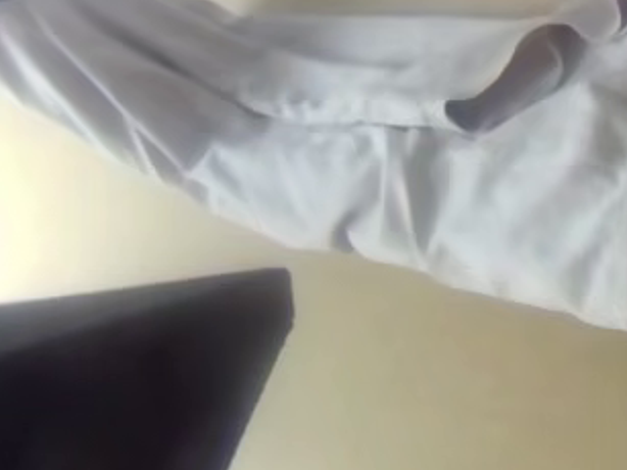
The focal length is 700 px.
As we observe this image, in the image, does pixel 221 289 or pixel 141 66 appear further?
pixel 141 66

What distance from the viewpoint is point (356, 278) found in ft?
1.417

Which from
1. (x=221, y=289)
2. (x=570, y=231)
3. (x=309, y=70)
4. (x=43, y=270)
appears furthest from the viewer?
(x=43, y=270)

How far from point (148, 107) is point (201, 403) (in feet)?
1.383

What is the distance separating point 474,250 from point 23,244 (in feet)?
1.594

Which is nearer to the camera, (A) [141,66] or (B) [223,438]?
(B) [223,438]

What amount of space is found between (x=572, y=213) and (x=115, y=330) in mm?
278

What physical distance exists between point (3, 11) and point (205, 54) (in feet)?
0.538

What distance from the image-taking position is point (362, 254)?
0.429 m

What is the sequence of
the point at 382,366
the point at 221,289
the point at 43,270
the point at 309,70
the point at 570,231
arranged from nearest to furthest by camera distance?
the point at 221,289, the point at 570,231, the point at 382,366, the point at 309,70, the point at 43,270

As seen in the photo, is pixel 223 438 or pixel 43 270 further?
pixel 43 270

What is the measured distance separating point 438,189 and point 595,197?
0.096m

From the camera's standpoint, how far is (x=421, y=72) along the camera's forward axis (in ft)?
1.360

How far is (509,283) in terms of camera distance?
348mm

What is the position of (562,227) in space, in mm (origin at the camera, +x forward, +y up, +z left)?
(317, 2, -117)

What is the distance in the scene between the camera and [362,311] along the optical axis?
1.380 feet

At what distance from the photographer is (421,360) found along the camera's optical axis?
38.8 cm

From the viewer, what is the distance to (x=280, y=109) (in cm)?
46.7

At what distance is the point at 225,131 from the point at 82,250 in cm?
20.1

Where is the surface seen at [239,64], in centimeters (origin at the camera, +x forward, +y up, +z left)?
(50.0, 12.0, 5.6)

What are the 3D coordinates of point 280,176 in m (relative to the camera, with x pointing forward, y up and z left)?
(0.458, 0.037, 0.021)

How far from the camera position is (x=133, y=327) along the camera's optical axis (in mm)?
77

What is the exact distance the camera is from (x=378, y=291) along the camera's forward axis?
42.0 centimetres
